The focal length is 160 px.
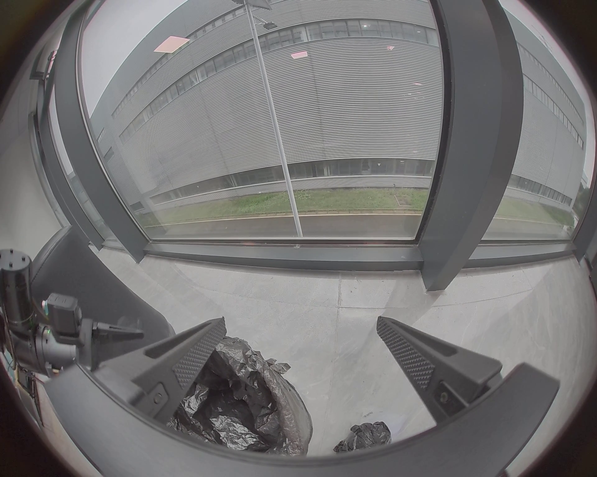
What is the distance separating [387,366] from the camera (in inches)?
10.67

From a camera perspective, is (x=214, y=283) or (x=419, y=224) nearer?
(x=419, y=224)

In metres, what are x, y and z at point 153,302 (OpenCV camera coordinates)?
(-0.600, 0.261, 0.507)

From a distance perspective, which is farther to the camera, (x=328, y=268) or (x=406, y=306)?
(x=328, y=268)

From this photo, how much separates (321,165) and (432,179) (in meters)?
0.295

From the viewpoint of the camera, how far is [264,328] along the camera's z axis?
39.8 centimetres

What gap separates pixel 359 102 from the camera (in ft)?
0.878

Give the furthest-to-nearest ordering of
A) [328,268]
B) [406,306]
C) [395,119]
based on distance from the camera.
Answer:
[328,268] → [406,306] → [395,119]

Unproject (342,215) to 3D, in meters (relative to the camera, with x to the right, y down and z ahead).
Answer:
(0.135, -0.073, 0.468)

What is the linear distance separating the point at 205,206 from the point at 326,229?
44.9cm

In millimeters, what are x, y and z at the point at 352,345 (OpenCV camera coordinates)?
(130, 249, 326)

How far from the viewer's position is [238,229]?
59.1 centimetres

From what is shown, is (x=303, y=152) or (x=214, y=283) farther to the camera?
(x=214, y=283)

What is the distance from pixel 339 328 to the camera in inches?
14.30

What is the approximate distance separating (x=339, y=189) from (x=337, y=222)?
4.27 inches

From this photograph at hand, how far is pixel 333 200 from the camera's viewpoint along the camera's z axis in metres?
0.444

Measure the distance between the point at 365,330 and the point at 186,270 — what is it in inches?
28.10

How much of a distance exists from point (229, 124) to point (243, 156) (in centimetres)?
9.4

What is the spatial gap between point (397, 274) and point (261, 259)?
0.439m

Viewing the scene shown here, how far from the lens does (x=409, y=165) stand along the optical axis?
329 mm

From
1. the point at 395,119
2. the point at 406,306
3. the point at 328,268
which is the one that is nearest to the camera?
the point at 395,119

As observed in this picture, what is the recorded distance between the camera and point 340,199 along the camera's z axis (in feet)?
1.439

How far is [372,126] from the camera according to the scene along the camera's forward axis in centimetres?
29.6
